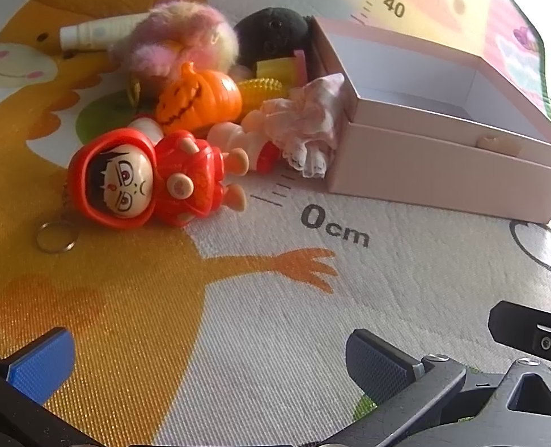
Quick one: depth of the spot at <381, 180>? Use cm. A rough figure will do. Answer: 27
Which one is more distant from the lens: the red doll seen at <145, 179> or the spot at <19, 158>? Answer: spot at <19, 158>
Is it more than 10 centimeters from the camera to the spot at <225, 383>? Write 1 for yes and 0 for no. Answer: 1
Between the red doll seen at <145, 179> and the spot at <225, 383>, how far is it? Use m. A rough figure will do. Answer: 0.10
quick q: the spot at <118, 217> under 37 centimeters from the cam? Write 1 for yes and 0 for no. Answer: 1
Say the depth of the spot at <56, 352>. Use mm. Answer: 107
